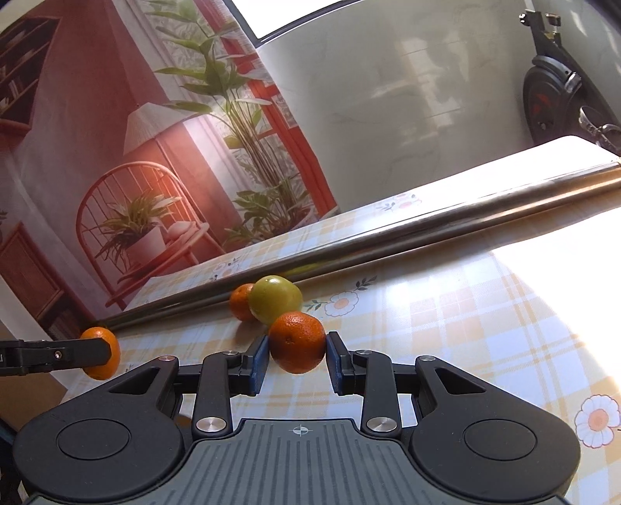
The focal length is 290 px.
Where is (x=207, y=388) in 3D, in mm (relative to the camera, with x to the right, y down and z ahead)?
(-26, 33, 76)

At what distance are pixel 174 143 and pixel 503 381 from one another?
1012 mm

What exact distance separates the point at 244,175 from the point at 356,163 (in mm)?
547

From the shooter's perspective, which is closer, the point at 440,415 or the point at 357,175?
the point at 440,415

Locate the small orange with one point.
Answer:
[241, 302]

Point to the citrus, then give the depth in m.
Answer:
(274, 299), 0.244 m

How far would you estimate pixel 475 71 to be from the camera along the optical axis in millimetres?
848

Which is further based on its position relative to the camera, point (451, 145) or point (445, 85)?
point (451, 145)

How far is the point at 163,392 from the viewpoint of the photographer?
6.9cm

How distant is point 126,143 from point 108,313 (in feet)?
1.923

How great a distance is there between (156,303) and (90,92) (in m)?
0.826

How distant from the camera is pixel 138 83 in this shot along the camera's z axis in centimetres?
70.8

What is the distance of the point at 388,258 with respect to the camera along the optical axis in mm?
267

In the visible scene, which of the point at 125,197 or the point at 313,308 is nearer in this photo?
the point at 313,308

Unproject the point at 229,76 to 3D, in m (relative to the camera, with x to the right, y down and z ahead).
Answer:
(-0.242, -0.701, 0.855)

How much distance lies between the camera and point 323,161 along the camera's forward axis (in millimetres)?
1258

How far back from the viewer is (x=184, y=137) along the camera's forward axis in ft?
2.788

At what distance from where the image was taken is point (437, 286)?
20.8 cm

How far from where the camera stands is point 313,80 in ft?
3.477
